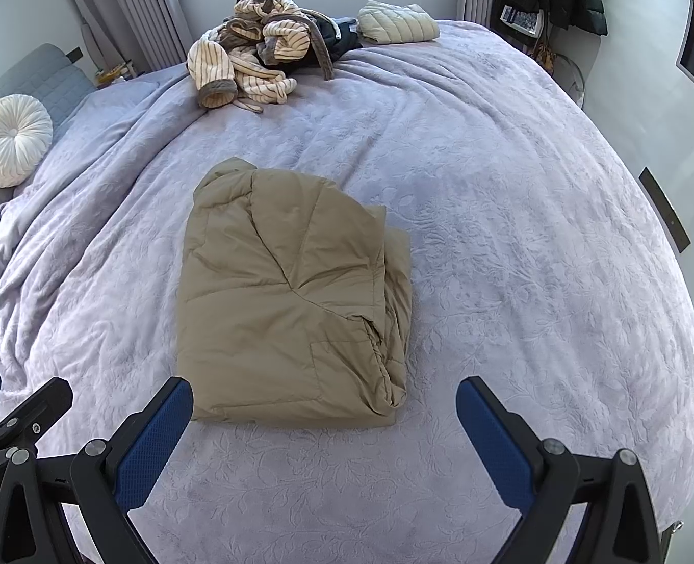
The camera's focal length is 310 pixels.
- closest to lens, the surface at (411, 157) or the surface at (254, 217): the surface at (254, 217)
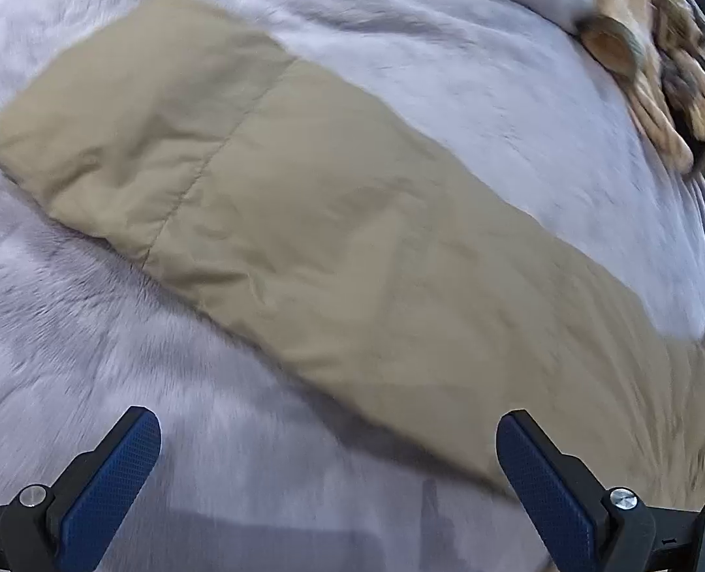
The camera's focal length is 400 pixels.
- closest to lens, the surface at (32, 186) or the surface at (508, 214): the surface at (32, 186)
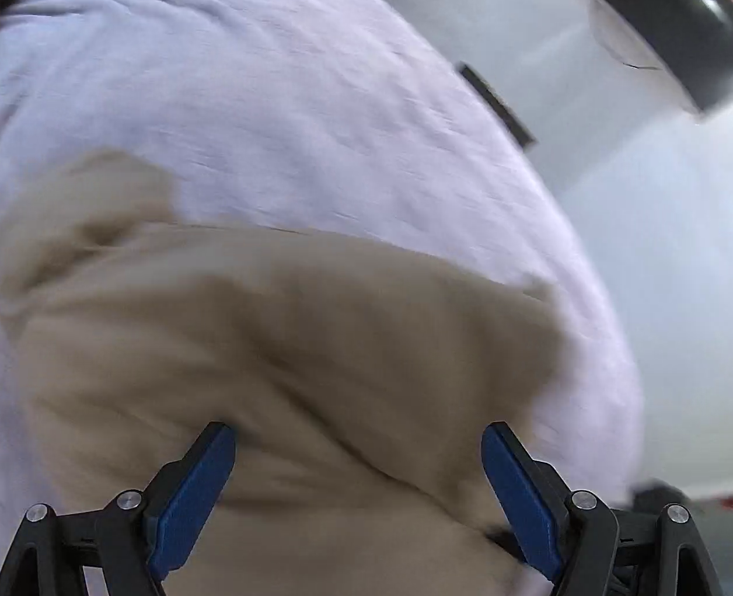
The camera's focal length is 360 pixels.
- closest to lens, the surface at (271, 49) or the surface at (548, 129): the surface at (271, 49)
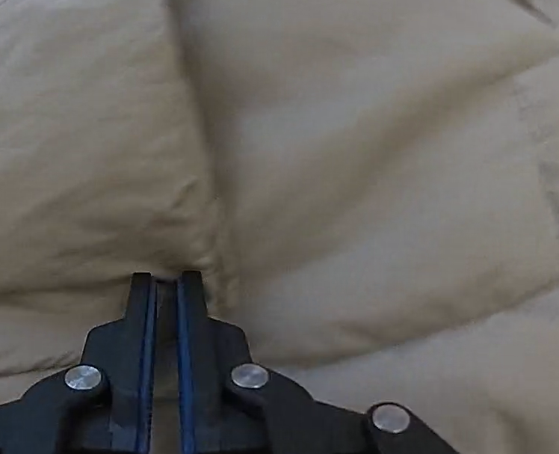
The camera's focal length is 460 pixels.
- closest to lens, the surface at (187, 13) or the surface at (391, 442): the surface at (391, 442)
